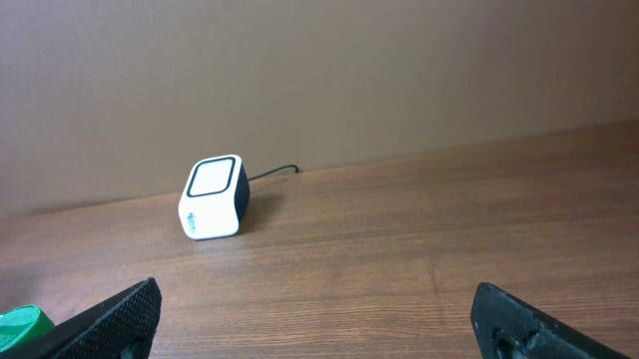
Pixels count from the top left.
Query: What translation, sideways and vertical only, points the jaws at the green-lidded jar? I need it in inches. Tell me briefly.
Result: Correction is 10.2in to the left and 6.4in down.
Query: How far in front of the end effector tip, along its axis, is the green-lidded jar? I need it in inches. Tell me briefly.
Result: Roughly 5.2in ahead of the tips.
